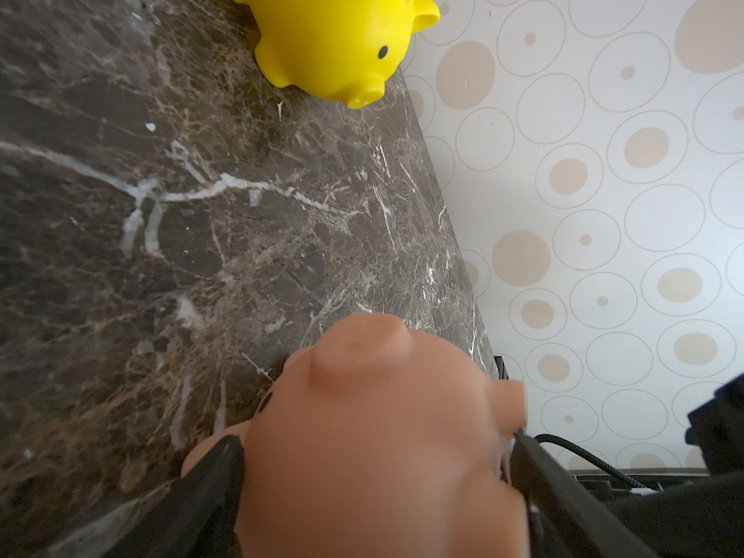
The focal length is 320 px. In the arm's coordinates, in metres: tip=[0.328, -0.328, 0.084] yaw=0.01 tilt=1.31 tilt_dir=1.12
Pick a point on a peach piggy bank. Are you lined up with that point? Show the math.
Peach piggy bank: pixel (380, 428)
Spot straight below the gripper: (374, 451)
Offset right in the picture: about -0.012 m
Offset up in the picture: about 0.003 m
Picture right, in the arm's axes = (cos(yaw), sin(yaw)) = (cos(0.01), sin(0.01)) = (1.000, 0.010)
Picture up, in the arm's axes = (-sin(yaw), cos(yaw)) = (-0.010, 1.000)
Move = offset right * picture right + offset up * picture up = -0.012 * (1.000, 0.010) + 0.003 * (-0.010, 1.000) = (-0.012, 0.003) m
Target = tip + move = (0.328, -0.328) + (-0.012, 0.003) = (0.316, -0.325) m
Distance to move = sqrt((-0.012)^2 + 0.003^2) = 0.012 m
Lined up (within 0.02 m)? 0.012 < 0.02, so yes
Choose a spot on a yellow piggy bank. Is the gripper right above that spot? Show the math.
Yellow piggy bank: pixel (338, 28)
Spot straight below the gripper: (374, 451)
Offset right in the picture: about -0.028 m
Offset up in the picture: about 0.201 m
Picture right, in the arm's axes = (cos(yaw), sin(yaw)) = (cos(0.01), sin(0.01)) = (1.000, 0.010)
Picture up, in the arm's axes = (-sin(yaw), cos(yaw)) = (-0.010, 1.000)
Move = offset right * picture right + offset up * picture up = -0.028 * (1.000, 0.010) + 0.201 * (-0.010, 1.000) = (-0.030, 0.201) m
Target = tip + move = (0.328, -0.328) + (-0.030, 0.201) = (0.298, -0.127) m
Distance to move = sqrt((-0.030)^2 + 0.201^2) = 0.203 m
Lined up (within 0.02 m)? 0.203 >= 0.02, so no
